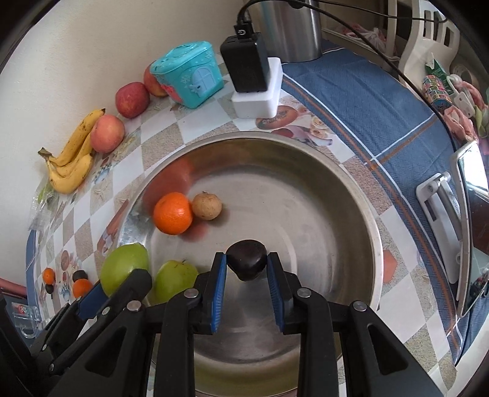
If this photo were flipped left to right, would the tangerine at pixel column 173, row 213 appear to the left or right of the dark chestnut-like fruit at pixel column 247, row 264? Answer: Right.
Answer true or false: the white block at pixel column 258, row 102 is to the right of the tangerine at pixel column 173, row 213. Answer: True.
Which direction of camera yaw, right or left, would bring the blue cloth at pixel column 367, row 101 closer to the middle of the image? Answer: Right.
Would someone who claims the steel basin at pixel column 361, row 220 lies right of the image centre be mistaken? Answer: No.
If y increases upward from the bottom of the image, is the y of the white block at pixel column 258, row 102 minus the y of the tangerine at pixel column 173, row 213 negative or positive? Answer: Positive.
